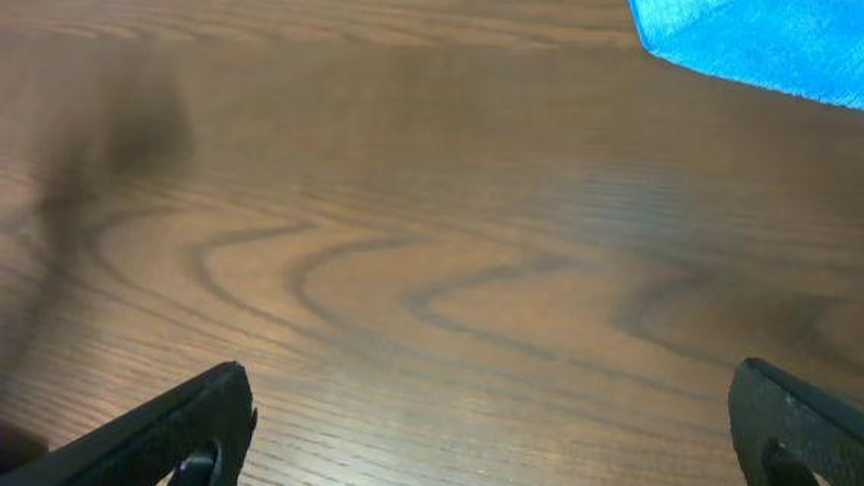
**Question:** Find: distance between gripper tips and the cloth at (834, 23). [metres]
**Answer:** I estimate 0.379m.

